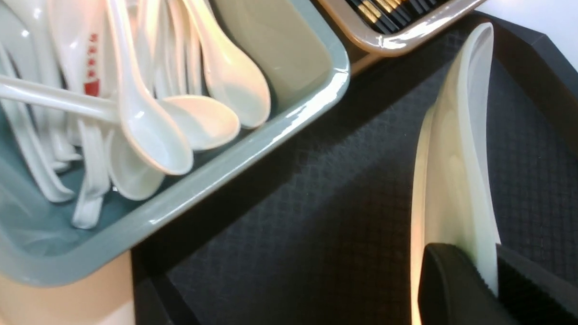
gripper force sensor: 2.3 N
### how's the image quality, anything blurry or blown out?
It's a bit soft overall, with bright washed-out patches around the edges.

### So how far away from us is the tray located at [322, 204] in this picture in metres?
About 0.33m from the camera.

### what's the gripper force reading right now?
2.3 N

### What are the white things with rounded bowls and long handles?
They're white spoons, the short deep kind used for soup.

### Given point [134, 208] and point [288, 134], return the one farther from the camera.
Point [134, 208], it's more distant.

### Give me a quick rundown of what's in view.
A grey-blue bin full of white spoons sits at the upper left, and part of a brown container with dark, gold-banded sticks shows at the top. A pale, curved object stands on edge at the right, with dark gripper fingers at its base. Most of the surface underneath is black and textured.

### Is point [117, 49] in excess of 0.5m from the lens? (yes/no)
no

